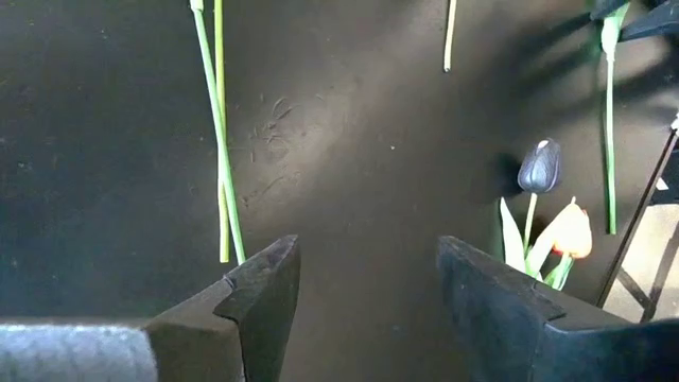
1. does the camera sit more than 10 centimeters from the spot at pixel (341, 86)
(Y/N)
Y.
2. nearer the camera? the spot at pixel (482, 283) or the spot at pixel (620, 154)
For the spot at pixel (482, 283) versus the spot at pixel (620, 154), closer to the camera is the spot at pixel (482, 283).
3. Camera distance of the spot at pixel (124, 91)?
The spot at pixel (124, 91) sits 19.3 centimeters from the camera.
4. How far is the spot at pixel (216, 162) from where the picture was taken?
From the viewpoint of this photo, the spot at pixel (216, 162) is 20.8 centimeters away.
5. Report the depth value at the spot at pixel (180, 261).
The range from the camera to the spot at pixel (180, 261) is 19.5 centimeters.
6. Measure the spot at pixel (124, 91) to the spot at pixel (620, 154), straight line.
Going straight from the spot at pixel (124, 91) to the spot at pixel (620, 154) covers 45.3 centimeters.
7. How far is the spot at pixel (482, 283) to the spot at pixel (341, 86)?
The distance separating the spot at pixel (482, 283) and the spot at pixel (341, 86) is roughly 19.6 centimeters.
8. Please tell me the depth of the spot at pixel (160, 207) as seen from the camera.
The spot at pixel (160, 207) is at a depth of 19.4 centimeters.
